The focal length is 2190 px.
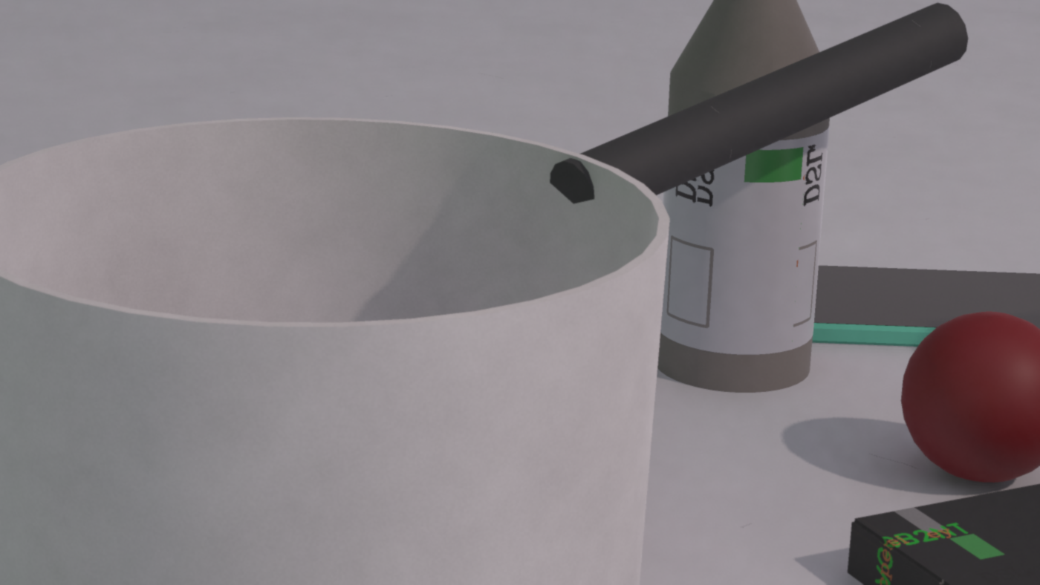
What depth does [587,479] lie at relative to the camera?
1.888 ft

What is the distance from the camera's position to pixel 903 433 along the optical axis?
30.41 inches

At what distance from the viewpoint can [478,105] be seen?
120.5 centimetres

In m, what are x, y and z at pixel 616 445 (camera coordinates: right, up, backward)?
(0.026, -0.041, -0.584)

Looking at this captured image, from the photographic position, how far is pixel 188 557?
0.544 m

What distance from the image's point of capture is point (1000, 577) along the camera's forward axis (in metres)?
0.625

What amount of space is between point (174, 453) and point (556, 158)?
191 mm

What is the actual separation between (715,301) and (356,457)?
287 mm

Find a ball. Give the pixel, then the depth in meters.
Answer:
(977,396), 0.703 meters

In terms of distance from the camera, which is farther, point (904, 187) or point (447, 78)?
point (447, 78)

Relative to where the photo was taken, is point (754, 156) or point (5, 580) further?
point (754, 156)

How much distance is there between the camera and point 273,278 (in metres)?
0.719

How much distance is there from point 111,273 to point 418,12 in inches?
30.25

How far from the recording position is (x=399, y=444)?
0.535 metres

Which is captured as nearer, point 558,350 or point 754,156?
point 558,350

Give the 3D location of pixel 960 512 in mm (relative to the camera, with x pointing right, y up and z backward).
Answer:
(134, -67, -666)

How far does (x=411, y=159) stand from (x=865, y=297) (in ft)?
0.838

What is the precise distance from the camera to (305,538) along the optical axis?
0.540m
